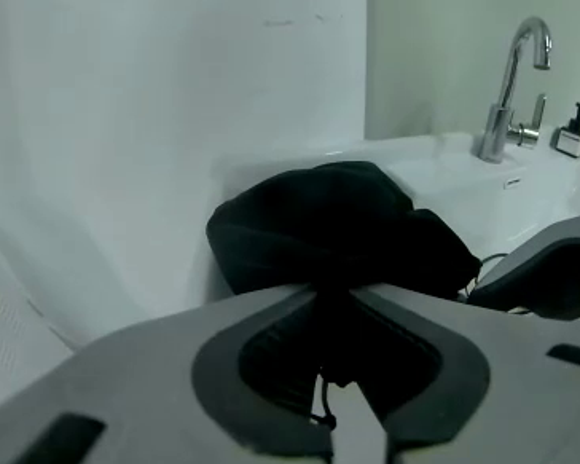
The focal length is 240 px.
| point (x=115, y=147) z-depth | 0.339 metres. |
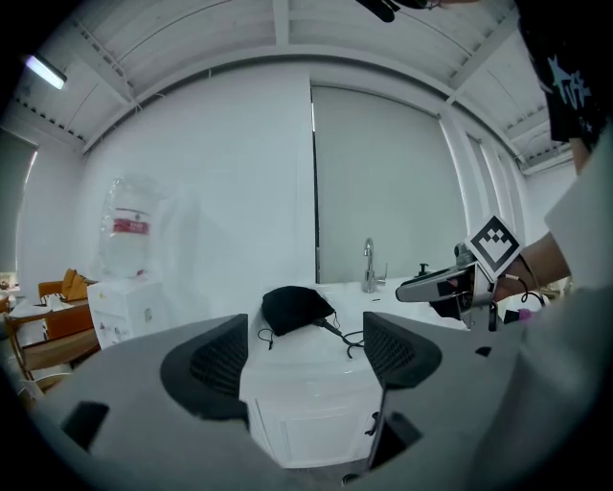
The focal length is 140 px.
| the bag located at (x=295, y=308) z-depth | 0.414 metres. |
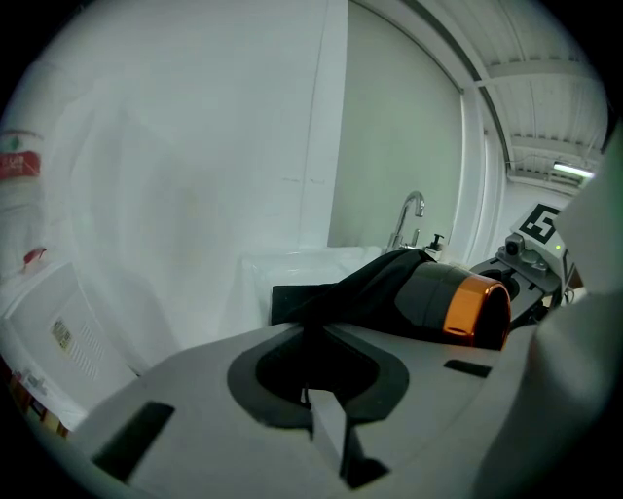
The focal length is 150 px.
| point (x=201, y=144) z-depth | 0.255 metres. |
